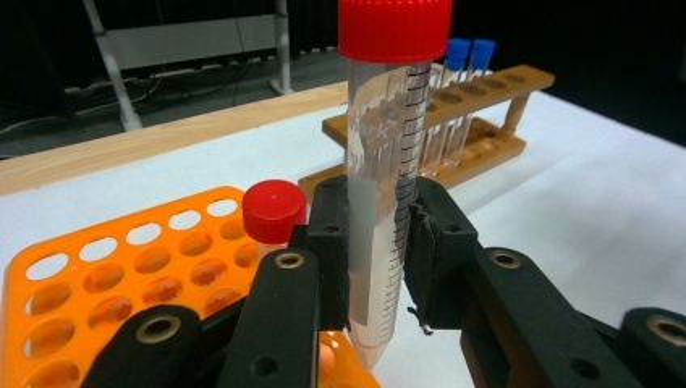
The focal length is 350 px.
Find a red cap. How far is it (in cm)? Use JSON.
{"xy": [393, 31], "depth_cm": 5.9}
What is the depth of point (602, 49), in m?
0.83
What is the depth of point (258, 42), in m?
1.72
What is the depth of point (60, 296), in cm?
17.0
